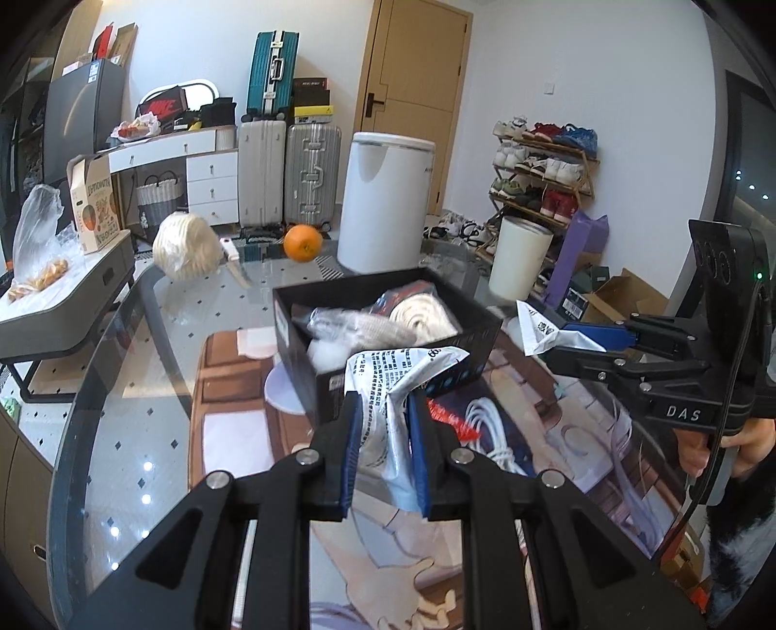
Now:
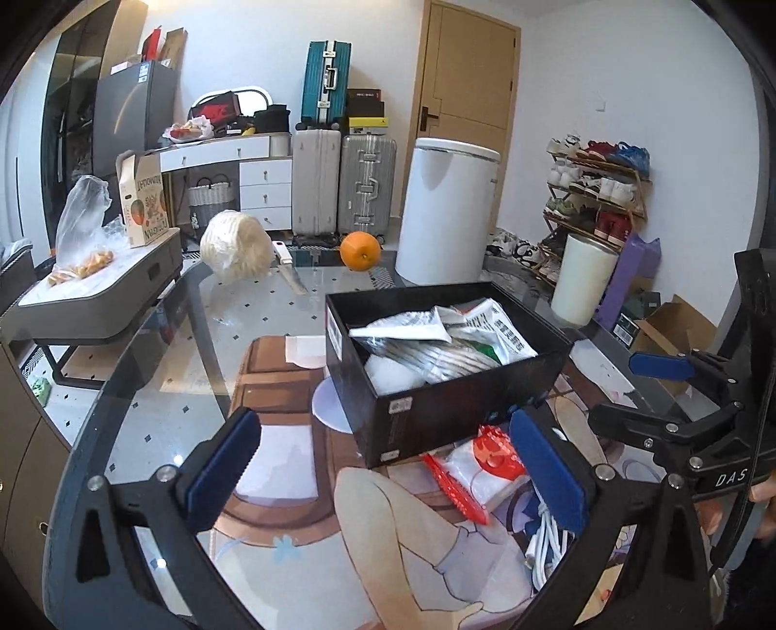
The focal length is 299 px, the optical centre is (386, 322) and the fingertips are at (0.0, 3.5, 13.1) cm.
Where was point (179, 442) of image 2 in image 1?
[148, 444]
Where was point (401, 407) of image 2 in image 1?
[339, 382]
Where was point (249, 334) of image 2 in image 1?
[203, 330]
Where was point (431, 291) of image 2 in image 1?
[367, 279]
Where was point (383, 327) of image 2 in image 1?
[322, 313]
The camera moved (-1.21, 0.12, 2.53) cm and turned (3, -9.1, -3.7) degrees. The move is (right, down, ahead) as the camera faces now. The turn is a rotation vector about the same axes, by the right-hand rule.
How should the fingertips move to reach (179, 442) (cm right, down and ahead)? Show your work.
Same point in image 1: (148, 444)
Lens distortion: too large to triangulate
Estimated depth ≈ 17.7 cm
Right of the camera ≈ -16.2 cm
Down from the camera ≈ 9.4 cm
From the fingertips = (right, down, depth) - fingertips = (-16.2, 9.4, 17.7) - (0.0, 3.5, 13.1) = (-16.2, 5.9, 4.6) cm
Is that point where the fingertips would close? no
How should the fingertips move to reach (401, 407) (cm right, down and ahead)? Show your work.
Same point in image 1: (339, 382)
Lens distortion: too large to triangulate
Estimated depth ≈ 16.0 cm
Right of the camera ≈ 0.8 cm
Down from the camera ≈ 4.7 cm
From the fingertips = (right, down, depth) - fingertips = (0.8, 4.7, 16.0) - (0.0, 3.5, 13.1) = (0.8, 1.2, 2.9) cm
Is that point where the fingertips would close? no
